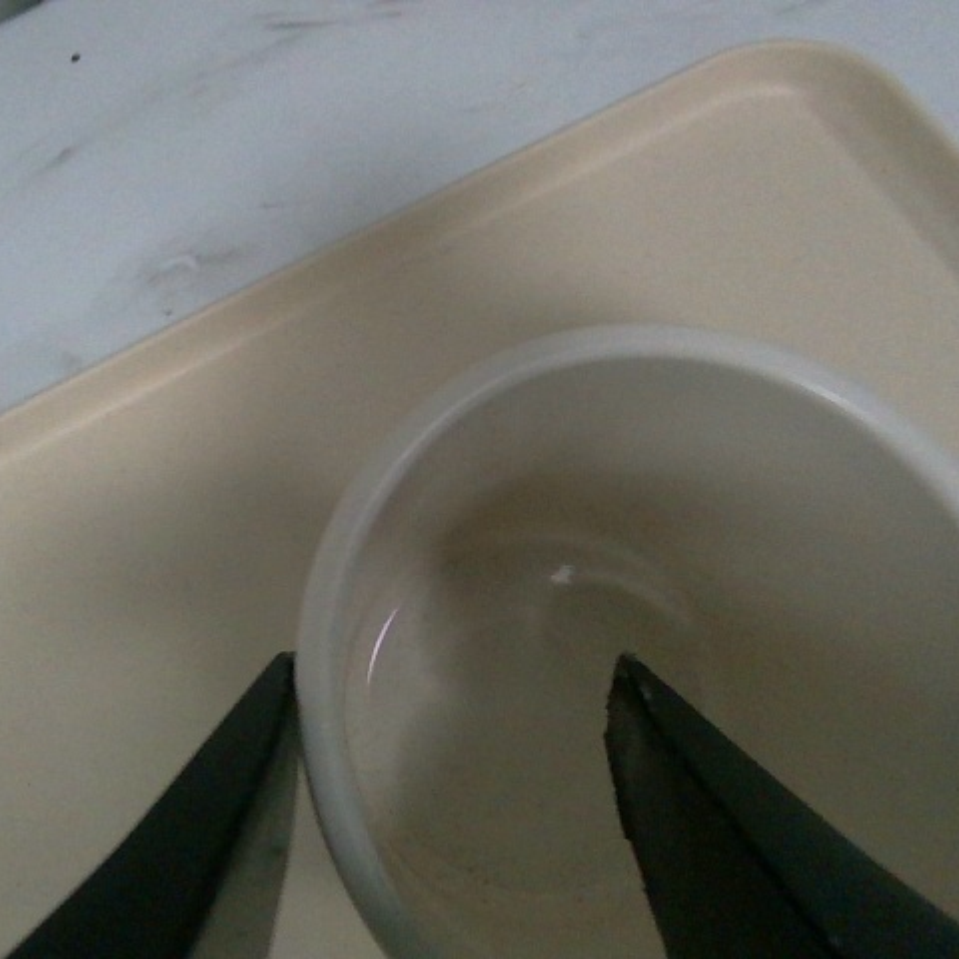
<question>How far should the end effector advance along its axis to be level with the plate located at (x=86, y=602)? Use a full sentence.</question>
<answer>The axial distance from the jaws to the plate located at (x=86, y=602) is 8.1 centimeters.</answer>
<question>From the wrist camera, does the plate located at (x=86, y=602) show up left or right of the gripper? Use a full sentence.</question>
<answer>Relative to the end effector, the plate located at (x=86, y=602) falls on the left.</answer>
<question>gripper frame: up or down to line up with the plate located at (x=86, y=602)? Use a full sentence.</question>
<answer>For pointing at the plate located at (x=86, y=602), the required vertical shift in the gripper's own frame is down.</answer>
